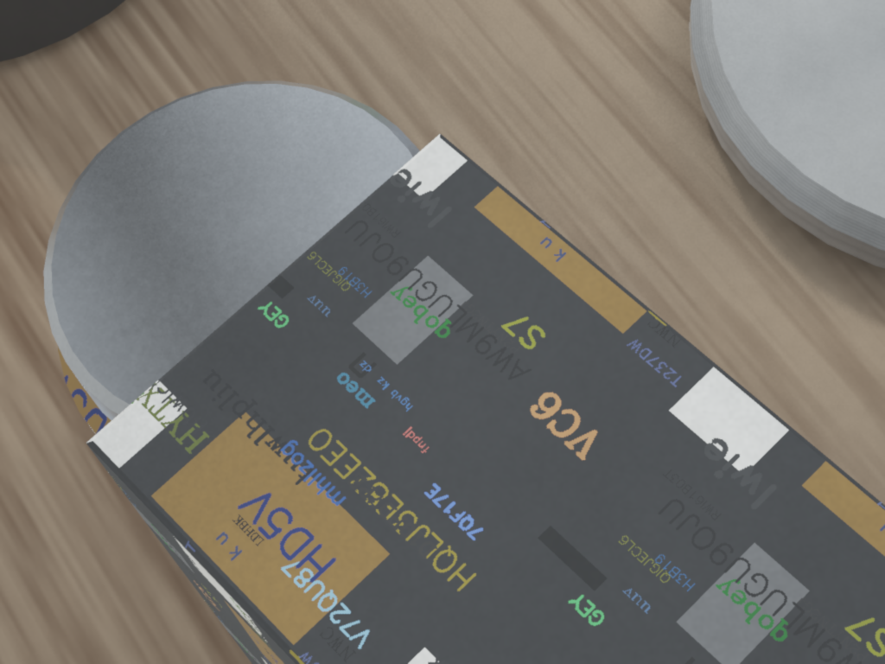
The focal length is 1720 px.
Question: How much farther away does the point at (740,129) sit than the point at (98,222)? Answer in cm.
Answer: Along the optical axis, the point at (740,129) is offset behind the point at (98,222) by 10.0 cm.

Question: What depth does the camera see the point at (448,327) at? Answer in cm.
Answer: The point at (448,327) is at a depth of 21.8 cm.

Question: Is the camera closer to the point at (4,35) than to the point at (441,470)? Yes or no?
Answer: No.

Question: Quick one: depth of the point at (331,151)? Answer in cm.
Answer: The distance between the lens and the point at (331,151) is 30.8 cm.

